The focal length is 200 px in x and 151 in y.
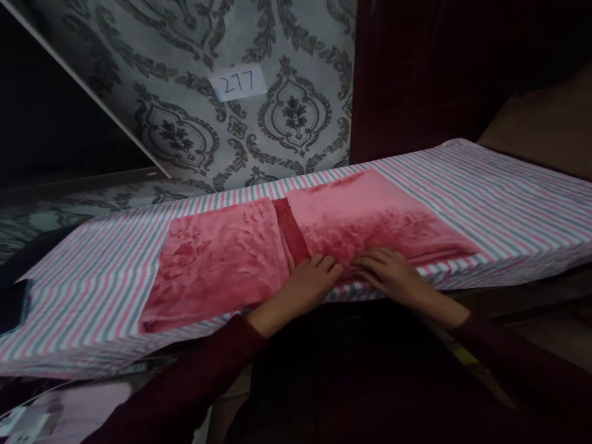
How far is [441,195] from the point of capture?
523mm

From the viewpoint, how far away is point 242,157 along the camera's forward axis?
0.656m

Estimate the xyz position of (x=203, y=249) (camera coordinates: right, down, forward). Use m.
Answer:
(-0.209, 0.082, 0.451)

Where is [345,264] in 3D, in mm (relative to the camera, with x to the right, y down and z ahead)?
(92, 104, 368)

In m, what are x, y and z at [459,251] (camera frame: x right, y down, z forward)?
(0.294, 0.068, 0.354)

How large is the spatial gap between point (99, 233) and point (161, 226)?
0.207 m

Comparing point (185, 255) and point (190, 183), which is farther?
point (190, 183)

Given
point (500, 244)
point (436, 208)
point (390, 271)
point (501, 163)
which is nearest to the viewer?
point (390, 271)

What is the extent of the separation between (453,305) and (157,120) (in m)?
0.807

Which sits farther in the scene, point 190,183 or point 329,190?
point 190,183

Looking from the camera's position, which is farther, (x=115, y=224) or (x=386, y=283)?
(x=115, y=224)

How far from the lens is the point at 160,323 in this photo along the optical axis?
338 millimetres

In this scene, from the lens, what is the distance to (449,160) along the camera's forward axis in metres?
0.656

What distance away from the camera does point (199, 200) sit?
67.9 centimetres

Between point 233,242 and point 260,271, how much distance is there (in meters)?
0.121

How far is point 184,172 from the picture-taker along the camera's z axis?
667mm

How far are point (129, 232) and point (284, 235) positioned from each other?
0.502m

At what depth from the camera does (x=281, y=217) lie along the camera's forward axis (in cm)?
51.4

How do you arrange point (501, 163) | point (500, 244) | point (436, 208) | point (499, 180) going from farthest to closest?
point (501, 163), point (499, 180), point (436, 208), point (500, 244)

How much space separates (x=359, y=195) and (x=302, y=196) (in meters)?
0.151

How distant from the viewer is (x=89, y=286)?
1.531 feet

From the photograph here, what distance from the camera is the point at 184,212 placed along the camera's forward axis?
64.4 cm

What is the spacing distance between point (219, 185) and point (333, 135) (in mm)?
452
